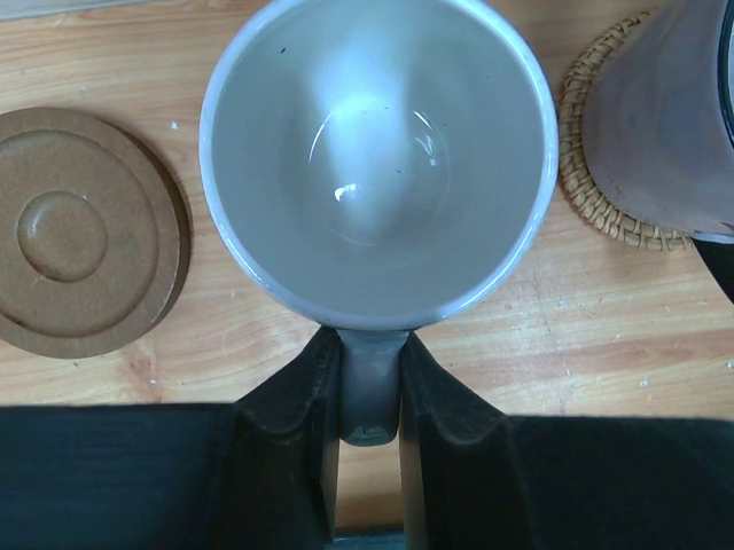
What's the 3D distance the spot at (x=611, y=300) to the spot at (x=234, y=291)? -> Approximately 17.2 centimetres.
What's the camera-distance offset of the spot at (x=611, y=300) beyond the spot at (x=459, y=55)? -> It's 9.2 centimetres deeper.
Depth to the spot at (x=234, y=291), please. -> Maybe 20.6 centimetres.
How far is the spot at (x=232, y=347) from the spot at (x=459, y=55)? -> The distance is about 15.9 centimetres.
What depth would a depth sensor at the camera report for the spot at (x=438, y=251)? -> That's 12.6 centimetres.
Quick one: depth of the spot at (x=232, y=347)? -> It's about 21.0 centimetres away.
